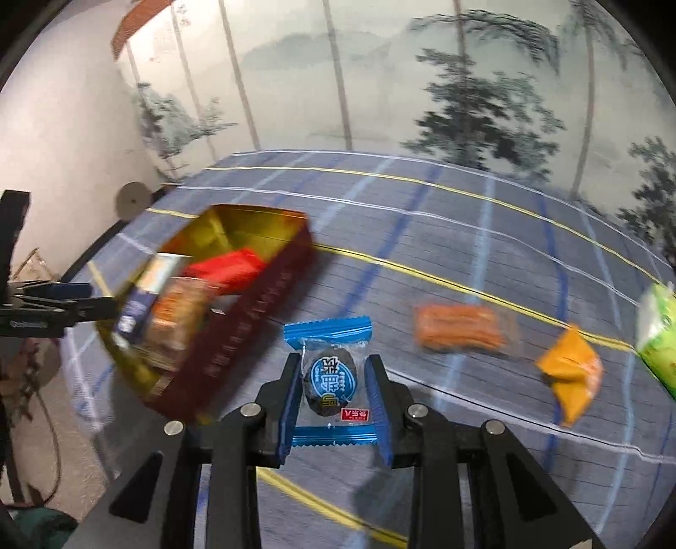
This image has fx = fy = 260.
Question: The tin at (x=254, y=330) — depth? Tell me briefly.
Answer: Around 8.8 inches.

Question: From where the camera stands, is the brown-orange packet at (x=461, y=330) or the blue-wrapped dark candy at (x=330, y=378) closer? Tell me briefly.
Answer: Closer: the blue-wrapped dark candy

Question: what depth is the spot at pixel (x=468, y=433) at
Tell me briefly.
Answer: I'd say 2.6 inches.

Question: How far away does the spot at pixel (x=437, y=330) sit from the point where this was shot? Tell me briefly.
Answer: Estimated at 7.2 inches.

Question: Is the spot at pixel (x=262, y=209) further back in the scene than the spot at pixel (x=456, y=410)? Yes or no?
Answer: yes

Question: Compute the norm of the vector from the brown-orange packet at (x=461, y=330) to the blue-wrapped dark candy at (x=330, y=378). Tell me briefly.
Answer: About 5.0 inches apart.

Question: Which object lies further away from the lens, the spot at pixel (x=457, y=352) or the spot at pixel (x=291, y=242)? Tell me briefly.
Answer: The spot at pixel (x=291, y=242), it's more distant.

Question: Compute the depth of the spot at pixel (x=468, y=382) in camera coordinates. Tell me briefly.
Answer: The camera is 6.6 inches from the spot at pixel (x=468, y=382).

